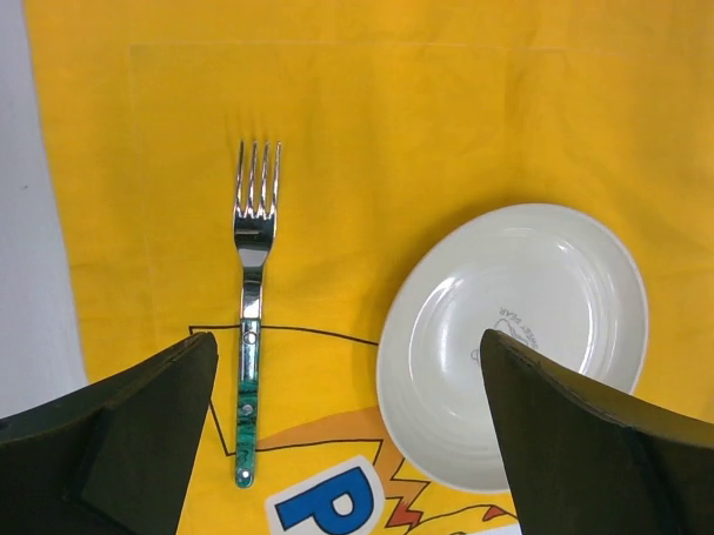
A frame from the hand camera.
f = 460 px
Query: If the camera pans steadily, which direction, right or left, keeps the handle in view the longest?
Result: Left.
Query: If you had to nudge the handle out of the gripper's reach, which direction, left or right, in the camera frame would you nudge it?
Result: Left.
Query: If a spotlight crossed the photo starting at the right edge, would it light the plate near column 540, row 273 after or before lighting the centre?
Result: Before.
